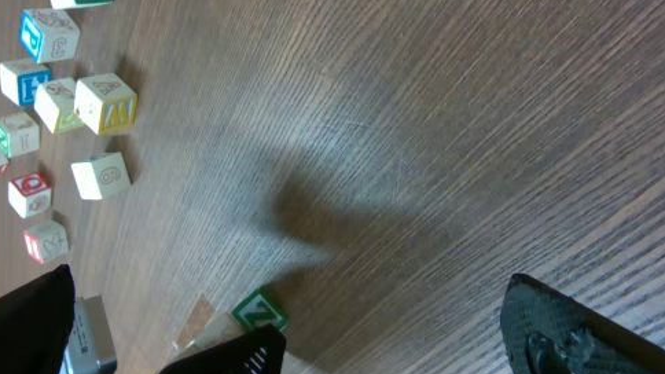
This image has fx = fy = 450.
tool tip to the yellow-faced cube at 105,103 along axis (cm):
21
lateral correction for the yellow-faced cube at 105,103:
left
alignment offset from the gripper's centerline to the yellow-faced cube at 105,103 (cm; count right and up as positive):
-13, -4
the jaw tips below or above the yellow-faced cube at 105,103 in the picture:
below
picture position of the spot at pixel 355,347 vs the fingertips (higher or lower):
lower
